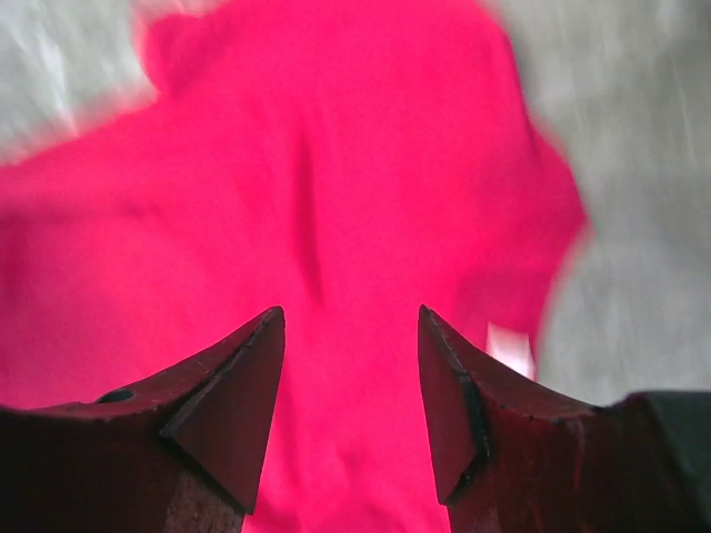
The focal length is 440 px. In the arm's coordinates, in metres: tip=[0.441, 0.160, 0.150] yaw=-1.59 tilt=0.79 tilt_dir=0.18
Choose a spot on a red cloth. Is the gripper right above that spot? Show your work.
Red cloth: pixel (337, 161)
Where the gripper would land: (399, 272)
Offset right in the image ~ -0.038 m
Offset up in the image ~ 0.069 m
Image right, in the arm's axes = (cos(yaw), sin(yaw)) = (cos(-1.59), sin(-1.59)) = (-0.019, -1.000)
Image up, in the arm's axes = (-sin(yaw), cos(yaw)) = (1.000, -0.019)
Move = offset right * image right + offset up * image up = -0.038 * (-0.019, -1.000) + 0.069 * (1.000, -0.019) = (0.070, 0.037) m
New position = tip + move = (0.441, 0.160) + (0.070, 0.037) = (0.511, 0.197) m
Length of the move = sqrt(0.070**2 + 0.037**2) = 0.079 m
Lined up (within 0.02 m)? 0.079 >= 0.02, so no
